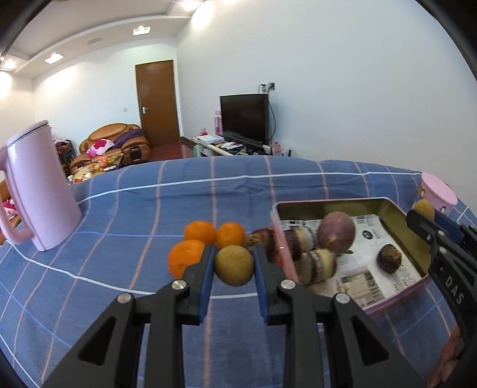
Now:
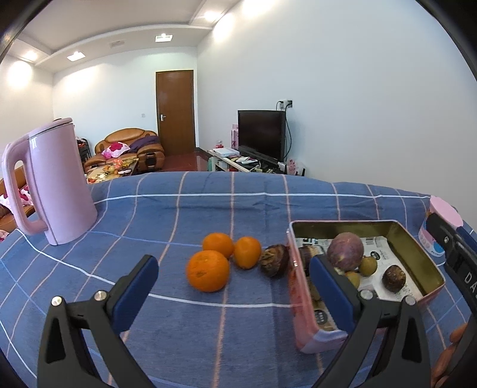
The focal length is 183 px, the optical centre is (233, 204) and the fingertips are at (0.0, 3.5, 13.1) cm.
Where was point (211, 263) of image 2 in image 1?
[192, 253]
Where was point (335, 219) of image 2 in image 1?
[322, 199]
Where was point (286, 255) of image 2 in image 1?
[271, 239]
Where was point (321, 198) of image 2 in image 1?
[306, 177]
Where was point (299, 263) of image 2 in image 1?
[285, 247]
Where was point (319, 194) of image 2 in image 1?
[304, 173]
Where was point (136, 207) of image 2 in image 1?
[117, 202]
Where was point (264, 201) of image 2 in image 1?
[246, 183]
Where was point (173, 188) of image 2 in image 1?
[153, 178]
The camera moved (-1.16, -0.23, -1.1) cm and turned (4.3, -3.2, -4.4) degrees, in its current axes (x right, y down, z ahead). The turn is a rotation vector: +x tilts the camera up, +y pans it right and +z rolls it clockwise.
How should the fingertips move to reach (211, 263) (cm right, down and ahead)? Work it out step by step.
Match in image 1: (192, 253)
Lens distortion: too large to triangulate
Depth by eye ≈ 17.6 cm
Right of the camera ≈ -2.2 cm
Down from the camera ≈ 6.0 cm
From the fingertips = (right, down, depth) − fingertips = (-2.2, 6.0, 17.6) − (0.0, 3.5, 13.1) = (-2.2, 2.5, 4.5) cm
Between the fingers? no
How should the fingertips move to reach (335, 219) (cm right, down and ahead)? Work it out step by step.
Match in image 1: (322, 199)
Lens distortion: too large to triangulate
Depth by eye ≈ 26.5 cm
Right of the camera ≈ 16.7 cm
Down from the camera ≈ 2.6 cm
From the fingertips = (right, down, depth) − fingertips = (16.7, 2.6, 26.5) − (0.0, 3.5, 13.1) = (16.7, -0.9, 13.4) cm
Between the fingers? no
